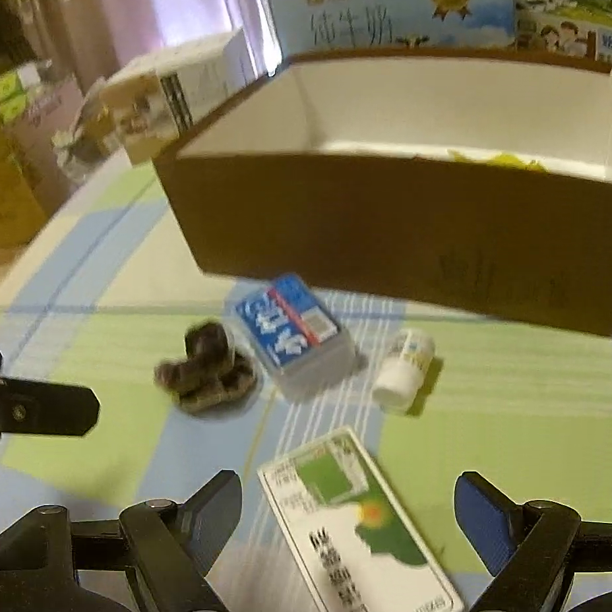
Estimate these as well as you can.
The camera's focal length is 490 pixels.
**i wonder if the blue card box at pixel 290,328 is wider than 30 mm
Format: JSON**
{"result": true}

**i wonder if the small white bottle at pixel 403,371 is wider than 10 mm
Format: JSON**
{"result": true}

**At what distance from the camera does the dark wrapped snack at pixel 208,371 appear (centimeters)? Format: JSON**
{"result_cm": 30.1}

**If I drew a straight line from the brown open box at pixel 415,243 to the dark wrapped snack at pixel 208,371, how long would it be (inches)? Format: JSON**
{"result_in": 6.1}

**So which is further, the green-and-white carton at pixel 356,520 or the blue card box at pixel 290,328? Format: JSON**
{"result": "blue card box"}

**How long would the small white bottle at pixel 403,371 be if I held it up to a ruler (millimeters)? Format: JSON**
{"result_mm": 53}

